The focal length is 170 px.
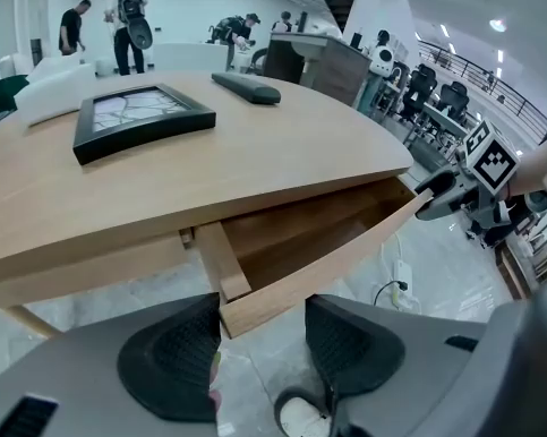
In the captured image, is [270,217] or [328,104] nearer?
[270,217]

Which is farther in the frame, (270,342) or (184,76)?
(270,342)

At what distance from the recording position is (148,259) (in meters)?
0.142

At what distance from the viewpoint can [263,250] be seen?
150 mm

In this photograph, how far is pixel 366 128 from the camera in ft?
0.964

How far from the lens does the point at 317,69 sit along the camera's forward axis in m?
0.861

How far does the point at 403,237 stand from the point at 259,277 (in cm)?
102.9

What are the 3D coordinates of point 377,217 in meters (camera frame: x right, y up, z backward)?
(0.143, 0.000, -0.218)

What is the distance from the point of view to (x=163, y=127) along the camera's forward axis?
103 millimetres

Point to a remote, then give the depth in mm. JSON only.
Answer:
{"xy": [247, 87], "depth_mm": 204}

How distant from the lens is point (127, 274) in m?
0.140

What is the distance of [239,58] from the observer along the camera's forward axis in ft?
8.042

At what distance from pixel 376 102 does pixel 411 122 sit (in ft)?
2.914

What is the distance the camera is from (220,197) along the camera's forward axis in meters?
0.087

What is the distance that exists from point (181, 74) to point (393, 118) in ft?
11.368

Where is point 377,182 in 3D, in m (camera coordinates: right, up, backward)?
(0.165, 0.055, -0.246)

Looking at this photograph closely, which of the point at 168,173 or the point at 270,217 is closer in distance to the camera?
the point at 168,173

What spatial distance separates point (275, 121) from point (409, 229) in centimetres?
112.2
